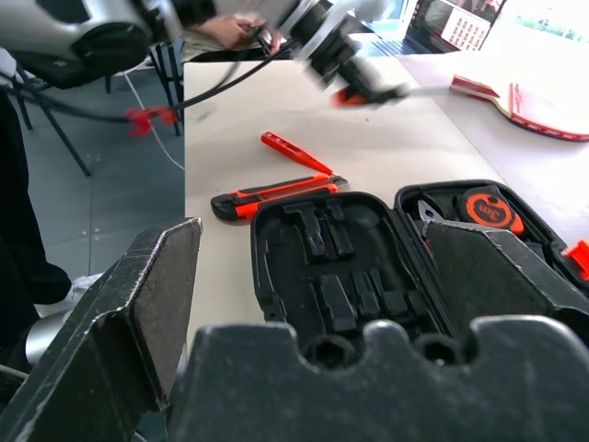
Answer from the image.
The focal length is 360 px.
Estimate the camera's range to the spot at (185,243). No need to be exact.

approximately 9 cm

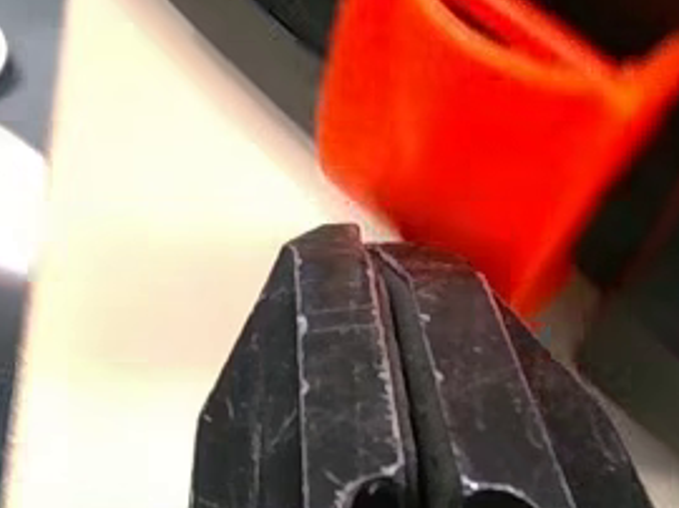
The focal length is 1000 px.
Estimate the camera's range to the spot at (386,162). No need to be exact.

approximately 9 cm

